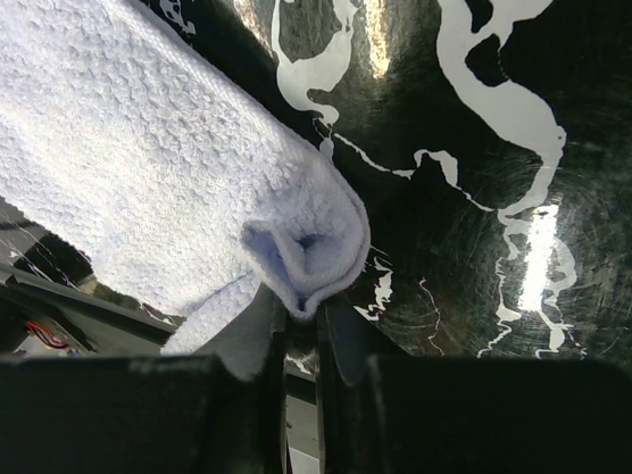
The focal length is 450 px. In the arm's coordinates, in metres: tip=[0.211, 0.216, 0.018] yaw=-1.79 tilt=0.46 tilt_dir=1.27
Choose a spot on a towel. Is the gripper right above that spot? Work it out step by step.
Towel: at (90, 116)
Where the gripper would land: (317, 251)
Error right in the picture ~ -0.068 m
Error up in the picture ~ 0.046 m
Picture right, in the arm's axes = (cos(yaw), sin(yaw)) = (cos(-1.79), sin(-1.79)) = (-0.217, -0.976)
Picture up, in the arm's axes = (-sin(yaw), cos(yaw)) = (0.976, -0.217)
Move = error right * picture right + error up * picture up = -0.068 * (-0.217, -0.976) + 0.046 * (0.976, -0.217) = (0.060, 0.056) m
Goal = tip + move = (0.211, 0.216) + (0.060, 0.056) = (0.271, 0.272) m
Length of the move = sqrt(0.060**2 + 0.056**2) = 0.082 m
Lined up (within 0.02 m)? 0.082 >= 0.02, so no
